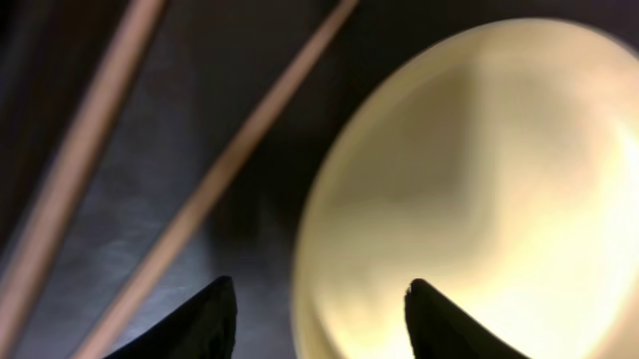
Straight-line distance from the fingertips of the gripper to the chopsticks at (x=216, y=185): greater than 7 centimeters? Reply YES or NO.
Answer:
NO.
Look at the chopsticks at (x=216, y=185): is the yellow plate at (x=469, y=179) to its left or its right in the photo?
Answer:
Right.
